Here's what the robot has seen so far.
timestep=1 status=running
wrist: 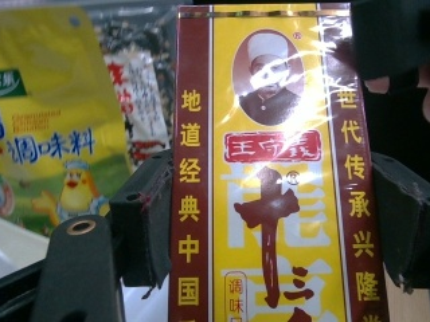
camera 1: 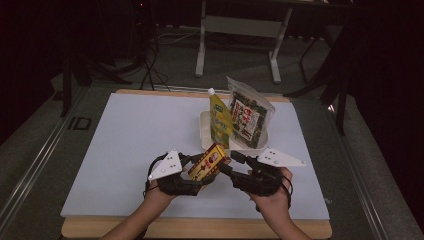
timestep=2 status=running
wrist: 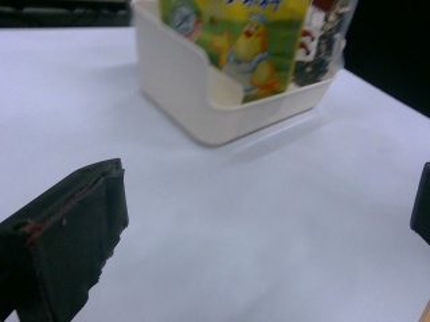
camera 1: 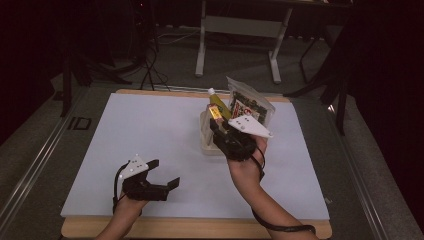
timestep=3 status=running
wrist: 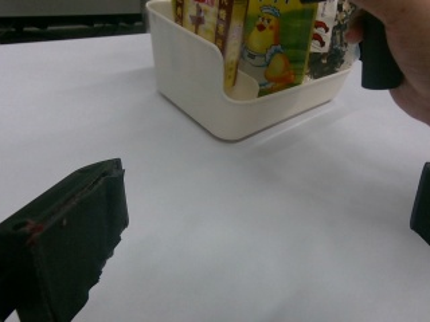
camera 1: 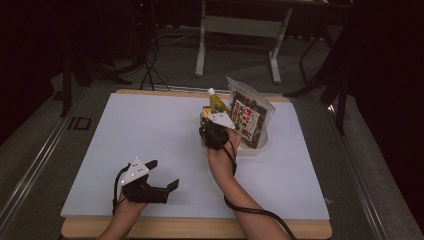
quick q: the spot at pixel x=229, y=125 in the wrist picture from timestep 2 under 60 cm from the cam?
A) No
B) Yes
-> B
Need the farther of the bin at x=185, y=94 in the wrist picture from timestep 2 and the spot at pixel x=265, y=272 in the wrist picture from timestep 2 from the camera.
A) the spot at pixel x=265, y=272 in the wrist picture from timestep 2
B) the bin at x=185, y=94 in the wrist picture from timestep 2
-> B
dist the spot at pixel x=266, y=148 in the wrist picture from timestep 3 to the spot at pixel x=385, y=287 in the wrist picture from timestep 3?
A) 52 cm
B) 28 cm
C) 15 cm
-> C
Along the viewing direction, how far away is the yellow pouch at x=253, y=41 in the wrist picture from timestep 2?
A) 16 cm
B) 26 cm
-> B
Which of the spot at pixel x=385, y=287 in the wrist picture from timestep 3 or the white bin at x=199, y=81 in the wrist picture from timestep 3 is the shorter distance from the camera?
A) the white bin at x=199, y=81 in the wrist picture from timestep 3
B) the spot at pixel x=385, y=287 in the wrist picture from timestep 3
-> B
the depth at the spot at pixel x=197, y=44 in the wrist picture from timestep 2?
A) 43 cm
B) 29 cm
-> B
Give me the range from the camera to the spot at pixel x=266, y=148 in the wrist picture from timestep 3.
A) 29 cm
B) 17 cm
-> A
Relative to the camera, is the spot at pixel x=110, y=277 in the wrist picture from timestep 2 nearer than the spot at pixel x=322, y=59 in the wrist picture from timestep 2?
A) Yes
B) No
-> A
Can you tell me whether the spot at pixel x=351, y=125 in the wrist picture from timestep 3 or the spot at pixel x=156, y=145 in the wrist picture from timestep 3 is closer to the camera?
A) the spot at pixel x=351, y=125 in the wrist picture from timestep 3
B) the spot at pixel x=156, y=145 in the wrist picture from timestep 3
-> B
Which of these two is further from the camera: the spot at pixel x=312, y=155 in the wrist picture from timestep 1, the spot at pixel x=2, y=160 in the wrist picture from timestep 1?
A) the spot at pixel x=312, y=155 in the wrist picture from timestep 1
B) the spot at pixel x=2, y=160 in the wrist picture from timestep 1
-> B
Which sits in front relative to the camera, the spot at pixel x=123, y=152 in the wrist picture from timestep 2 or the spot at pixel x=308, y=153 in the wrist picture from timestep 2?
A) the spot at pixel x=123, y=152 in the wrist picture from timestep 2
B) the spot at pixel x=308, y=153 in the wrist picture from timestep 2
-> A
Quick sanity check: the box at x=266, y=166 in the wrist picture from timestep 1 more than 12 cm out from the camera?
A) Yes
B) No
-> B
